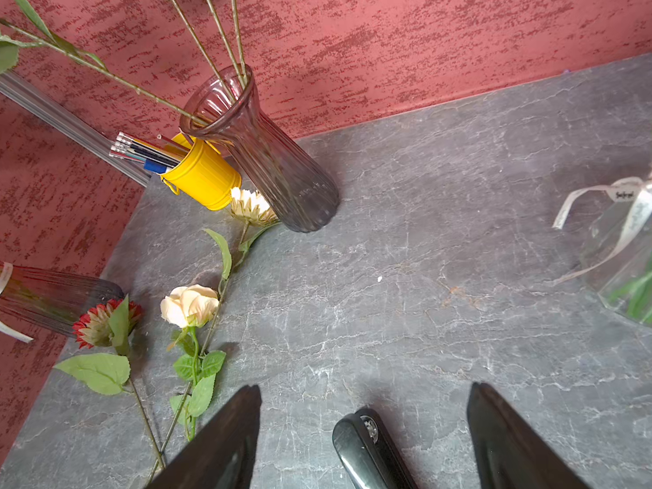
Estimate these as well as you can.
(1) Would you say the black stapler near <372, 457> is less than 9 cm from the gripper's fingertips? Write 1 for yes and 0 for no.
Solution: 0
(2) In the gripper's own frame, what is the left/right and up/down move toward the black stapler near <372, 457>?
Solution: right 1.0 cm / down 18.6 cm
